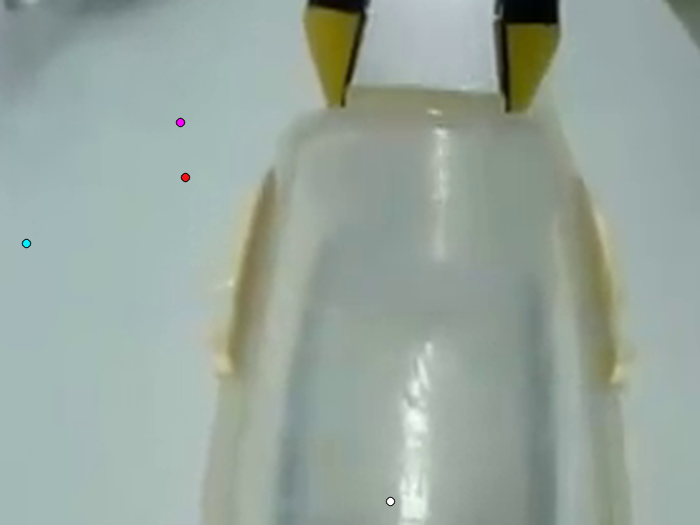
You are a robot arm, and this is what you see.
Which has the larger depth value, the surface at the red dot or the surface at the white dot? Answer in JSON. {"estimate": "surface at the red dot"}
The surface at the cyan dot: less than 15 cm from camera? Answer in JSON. {"estimate": false}
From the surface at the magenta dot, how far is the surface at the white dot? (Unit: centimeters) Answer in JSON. {"estimate_cm": 30.3}
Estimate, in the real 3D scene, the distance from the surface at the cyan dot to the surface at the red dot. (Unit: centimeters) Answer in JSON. {"estimate_cm": 12.2}
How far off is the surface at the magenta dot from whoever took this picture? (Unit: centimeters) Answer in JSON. {"estimate_cm": 36.5}
